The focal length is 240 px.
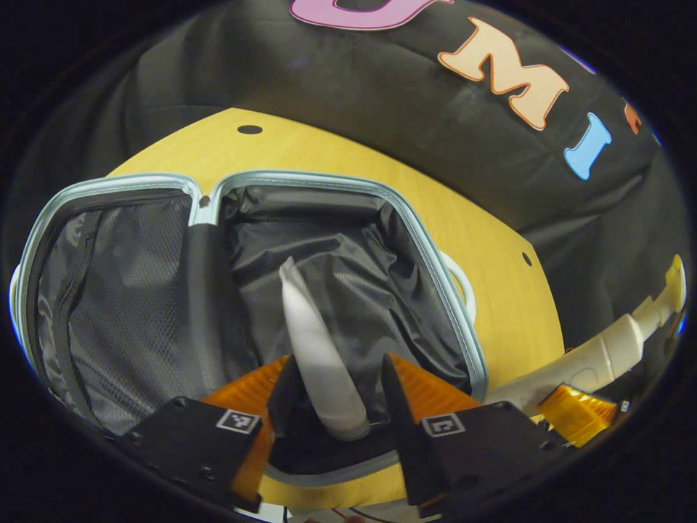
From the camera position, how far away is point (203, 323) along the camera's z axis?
0.115 m

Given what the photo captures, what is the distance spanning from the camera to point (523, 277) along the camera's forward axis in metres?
0.487

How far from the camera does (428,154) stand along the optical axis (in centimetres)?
48.9

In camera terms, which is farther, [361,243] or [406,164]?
[406,164]

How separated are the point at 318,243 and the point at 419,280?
0.124 metres

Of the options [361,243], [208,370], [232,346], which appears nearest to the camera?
[208,370]

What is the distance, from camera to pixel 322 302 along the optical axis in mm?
228

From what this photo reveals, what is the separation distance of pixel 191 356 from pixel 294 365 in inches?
2.52

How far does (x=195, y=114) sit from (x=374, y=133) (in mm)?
513

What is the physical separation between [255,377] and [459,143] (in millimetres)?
603

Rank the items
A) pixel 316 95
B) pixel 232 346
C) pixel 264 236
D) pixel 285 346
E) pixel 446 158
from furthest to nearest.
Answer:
pixel 446 158
pixel 316 95
pixel 264 236
pixel 285 346
pixel 232 346

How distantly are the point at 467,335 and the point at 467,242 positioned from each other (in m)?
0.309

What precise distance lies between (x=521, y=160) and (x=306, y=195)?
570 mm

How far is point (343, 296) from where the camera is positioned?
243 millimetres

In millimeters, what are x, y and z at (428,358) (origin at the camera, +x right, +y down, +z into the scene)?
(83, 112, 209)

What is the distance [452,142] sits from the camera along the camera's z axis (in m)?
0.442

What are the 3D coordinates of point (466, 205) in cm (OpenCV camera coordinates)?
(32.1, -17.5, 55.8)

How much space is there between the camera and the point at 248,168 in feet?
1.038

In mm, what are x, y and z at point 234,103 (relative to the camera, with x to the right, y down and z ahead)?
(-292, -469, 414)

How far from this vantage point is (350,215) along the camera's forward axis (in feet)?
0.935

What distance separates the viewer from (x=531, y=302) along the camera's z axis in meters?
0.436

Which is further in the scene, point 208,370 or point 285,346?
point 285,346

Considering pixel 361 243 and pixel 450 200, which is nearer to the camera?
pixel 361 243
